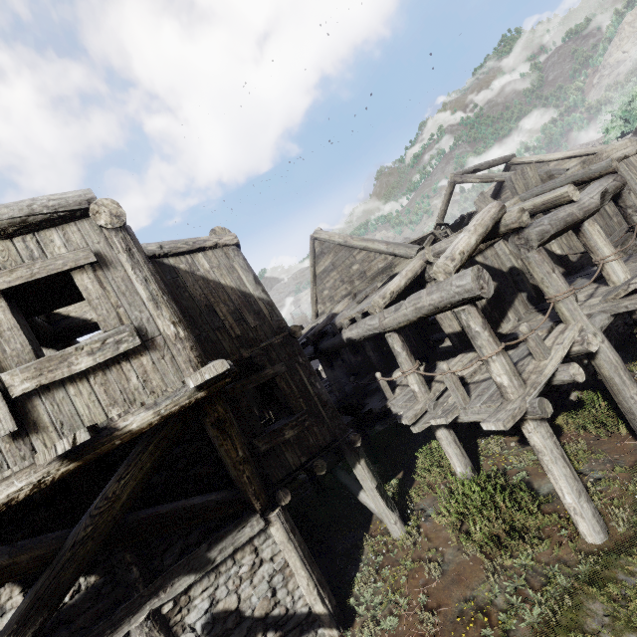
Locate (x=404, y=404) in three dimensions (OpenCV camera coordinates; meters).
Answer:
(2.20, 2.20, 8.16)

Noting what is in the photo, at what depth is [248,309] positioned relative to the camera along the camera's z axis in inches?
280

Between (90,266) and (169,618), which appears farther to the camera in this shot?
(169,618)

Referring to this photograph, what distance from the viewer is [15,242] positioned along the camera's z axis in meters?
3.92

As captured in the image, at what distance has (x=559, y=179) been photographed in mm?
9422

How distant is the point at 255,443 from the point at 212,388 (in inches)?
110

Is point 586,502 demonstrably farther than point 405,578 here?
No

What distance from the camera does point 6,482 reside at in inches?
129

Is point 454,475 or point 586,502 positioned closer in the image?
point 586,502

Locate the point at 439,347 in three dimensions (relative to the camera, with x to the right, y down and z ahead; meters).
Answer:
(3.86, 0.94, 10.17)

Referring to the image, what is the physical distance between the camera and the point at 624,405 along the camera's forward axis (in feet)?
20.3

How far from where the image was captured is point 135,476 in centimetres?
417

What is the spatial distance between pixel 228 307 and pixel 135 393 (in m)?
3.29

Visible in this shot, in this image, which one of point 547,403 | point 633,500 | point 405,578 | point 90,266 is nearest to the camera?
point 90,266

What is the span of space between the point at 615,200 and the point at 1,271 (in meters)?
12.9

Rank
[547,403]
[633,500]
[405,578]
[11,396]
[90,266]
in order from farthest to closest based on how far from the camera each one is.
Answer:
[405,578] > [633,500] > [547,403] > [90,266] > [11,396]

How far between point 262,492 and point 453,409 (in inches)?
162

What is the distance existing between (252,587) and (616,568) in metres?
5.79

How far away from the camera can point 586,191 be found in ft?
26.2

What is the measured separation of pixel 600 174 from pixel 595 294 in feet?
11.8

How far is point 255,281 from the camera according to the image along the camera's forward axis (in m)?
7.42

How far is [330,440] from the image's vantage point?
731cm

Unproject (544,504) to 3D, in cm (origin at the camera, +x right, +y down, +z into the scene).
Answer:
(450, 369, 632)
